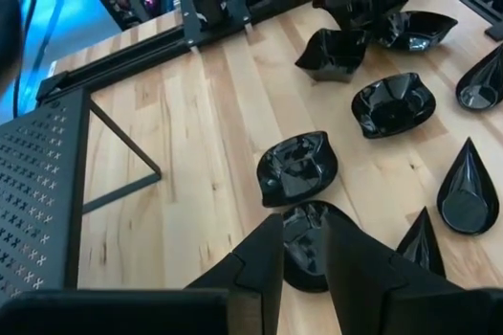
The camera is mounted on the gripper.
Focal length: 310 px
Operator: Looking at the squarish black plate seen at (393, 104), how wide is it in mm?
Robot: 88
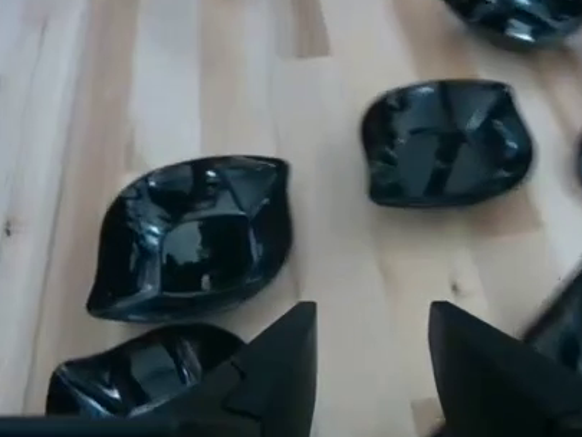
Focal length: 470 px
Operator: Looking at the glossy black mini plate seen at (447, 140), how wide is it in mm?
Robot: 87
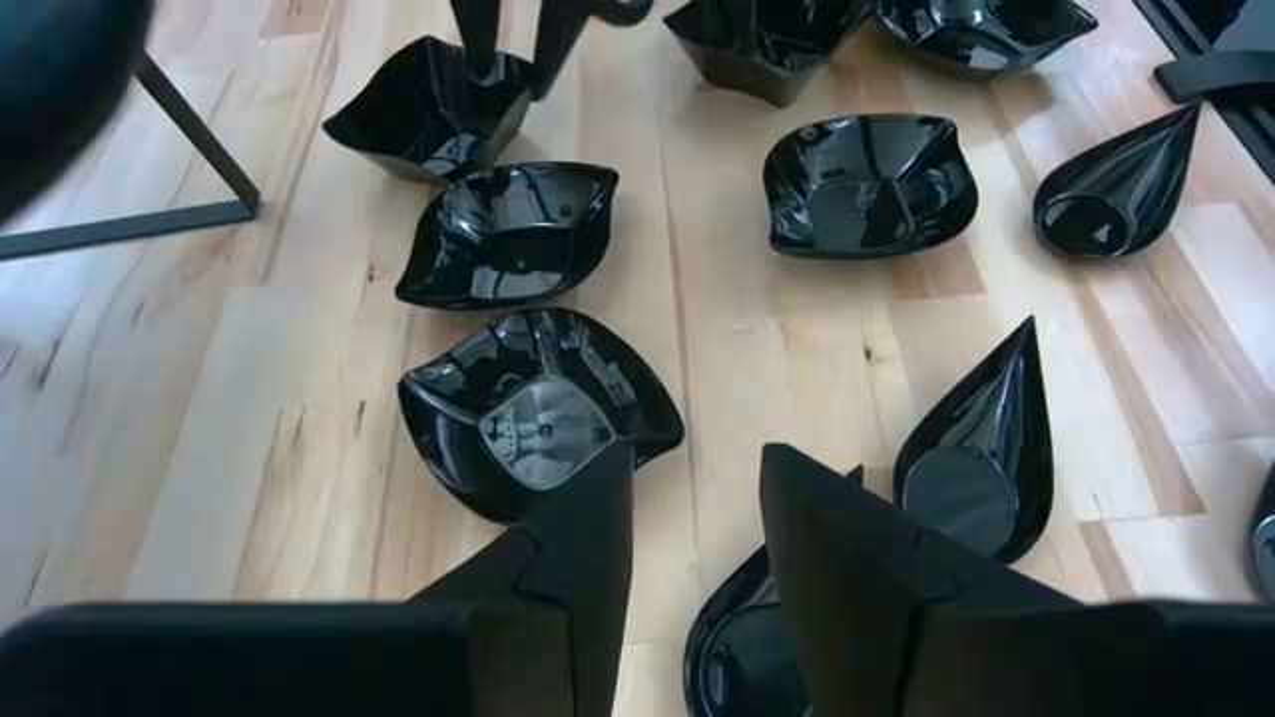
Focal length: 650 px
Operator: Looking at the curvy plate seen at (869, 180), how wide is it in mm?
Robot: 90
